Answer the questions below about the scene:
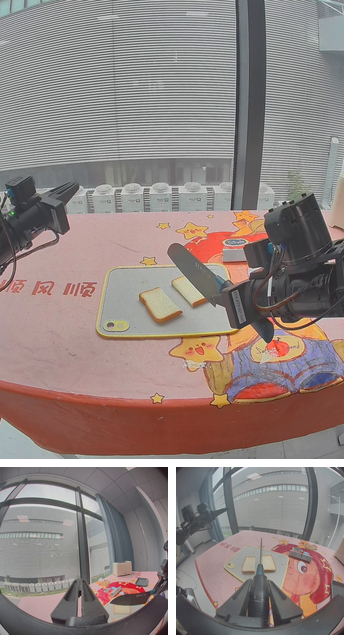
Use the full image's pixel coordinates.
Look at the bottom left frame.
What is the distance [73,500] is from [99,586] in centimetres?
153.5

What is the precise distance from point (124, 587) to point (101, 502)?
1759mm

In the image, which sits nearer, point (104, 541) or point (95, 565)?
point (95, 565)

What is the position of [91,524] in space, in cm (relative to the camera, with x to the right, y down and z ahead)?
(15.0, -54.0, 110.7)

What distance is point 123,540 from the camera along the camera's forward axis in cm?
147.3

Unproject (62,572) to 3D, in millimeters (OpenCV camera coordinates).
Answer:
(-287, 300, 729)

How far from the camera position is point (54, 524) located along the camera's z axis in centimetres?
73.5

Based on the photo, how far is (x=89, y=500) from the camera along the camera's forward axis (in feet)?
4.095

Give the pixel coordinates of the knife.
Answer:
[130, 599]

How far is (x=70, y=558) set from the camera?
2.693 feet

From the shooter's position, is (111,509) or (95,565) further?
(111,509)

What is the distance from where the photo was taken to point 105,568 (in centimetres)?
116.3

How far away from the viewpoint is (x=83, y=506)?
108.2cm

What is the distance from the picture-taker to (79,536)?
0.914 m

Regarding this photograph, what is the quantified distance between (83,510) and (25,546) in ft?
3.548

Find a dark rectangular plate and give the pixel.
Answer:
(141, 581)

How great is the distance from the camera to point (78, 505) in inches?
37.73

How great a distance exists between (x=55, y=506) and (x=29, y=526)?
21.77 inches

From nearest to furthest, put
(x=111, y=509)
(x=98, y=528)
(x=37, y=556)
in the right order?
1. (x=37, y=556)
2. (x=98, y=528)
3. (x=111, y=509)
